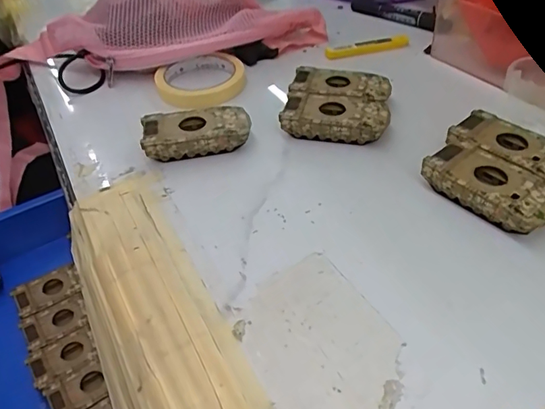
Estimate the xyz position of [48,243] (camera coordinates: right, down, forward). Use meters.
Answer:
(-0.324, 0.056, 0.670)

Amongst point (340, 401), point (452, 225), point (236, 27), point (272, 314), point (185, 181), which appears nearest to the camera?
point (340, 401)

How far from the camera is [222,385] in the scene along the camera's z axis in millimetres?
261

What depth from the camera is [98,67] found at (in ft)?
1.791

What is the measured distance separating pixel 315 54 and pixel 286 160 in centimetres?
21.8

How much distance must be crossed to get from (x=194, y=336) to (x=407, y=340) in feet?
0.429

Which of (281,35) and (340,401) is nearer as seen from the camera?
(340,401)

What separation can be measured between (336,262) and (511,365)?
0.123m

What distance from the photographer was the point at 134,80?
1.747 feet

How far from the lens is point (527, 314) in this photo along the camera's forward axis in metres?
0.295

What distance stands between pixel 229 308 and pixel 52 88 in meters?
0.373

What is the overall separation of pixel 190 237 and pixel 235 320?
8.5cm

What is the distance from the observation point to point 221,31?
52.2cm

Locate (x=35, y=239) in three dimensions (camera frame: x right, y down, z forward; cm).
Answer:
(-33.6, 5.0, 65.6)

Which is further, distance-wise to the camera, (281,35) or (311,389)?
(281,35)

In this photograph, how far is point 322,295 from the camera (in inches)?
12.23

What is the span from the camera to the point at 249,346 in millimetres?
287

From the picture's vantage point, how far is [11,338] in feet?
1.773

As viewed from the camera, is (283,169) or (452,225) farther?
(283,169)

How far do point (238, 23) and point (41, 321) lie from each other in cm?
42.9

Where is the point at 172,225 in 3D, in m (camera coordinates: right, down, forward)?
(-0.079, 0.016, 0.364)

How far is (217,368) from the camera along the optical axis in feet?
0.884

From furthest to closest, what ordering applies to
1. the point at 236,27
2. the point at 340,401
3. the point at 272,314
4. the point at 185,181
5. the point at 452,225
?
the point at 236,27 → the point at 185,181 → the point at 452,225 → the point at 272,314 → the point at 340,401
